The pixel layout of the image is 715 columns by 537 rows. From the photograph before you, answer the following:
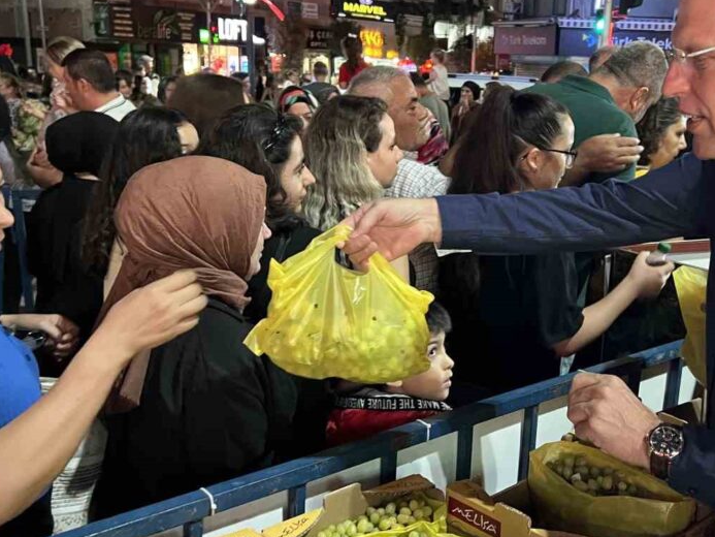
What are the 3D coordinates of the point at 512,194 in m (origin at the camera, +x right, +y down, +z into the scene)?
(0.41, -0.19, 2.03)

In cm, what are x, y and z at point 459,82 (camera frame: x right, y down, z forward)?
(184, -333, 1400)

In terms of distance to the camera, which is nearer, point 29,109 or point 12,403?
point 12,403

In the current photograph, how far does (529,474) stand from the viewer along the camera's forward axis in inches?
75.9

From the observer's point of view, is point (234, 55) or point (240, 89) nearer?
point (240, 89)

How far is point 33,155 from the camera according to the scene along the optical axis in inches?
211

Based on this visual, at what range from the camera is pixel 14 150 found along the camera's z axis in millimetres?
6111

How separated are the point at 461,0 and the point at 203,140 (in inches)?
1906

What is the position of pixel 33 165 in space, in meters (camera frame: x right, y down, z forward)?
(-2.04, -0.65, 5.23)

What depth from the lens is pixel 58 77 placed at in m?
6.17

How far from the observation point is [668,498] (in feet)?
5.82

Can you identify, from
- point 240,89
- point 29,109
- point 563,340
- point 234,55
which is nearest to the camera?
point 563,340

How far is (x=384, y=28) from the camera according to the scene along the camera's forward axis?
4524 centimetres

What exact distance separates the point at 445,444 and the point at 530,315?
34.2 inches

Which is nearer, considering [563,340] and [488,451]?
[488,451]

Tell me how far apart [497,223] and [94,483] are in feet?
4.31

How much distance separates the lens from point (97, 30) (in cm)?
3143

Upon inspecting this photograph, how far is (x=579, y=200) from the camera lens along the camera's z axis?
202cm

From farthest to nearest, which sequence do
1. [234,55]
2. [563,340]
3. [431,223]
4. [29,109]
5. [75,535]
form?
1. [234,55]
2. [29,109]
3. [563,340]
4. [431,223]
5. [75,535]

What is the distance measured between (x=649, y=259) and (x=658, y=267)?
0.05 m

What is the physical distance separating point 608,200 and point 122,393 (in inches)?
52.3

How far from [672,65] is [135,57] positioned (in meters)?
31.2

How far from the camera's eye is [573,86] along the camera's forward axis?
442 cm
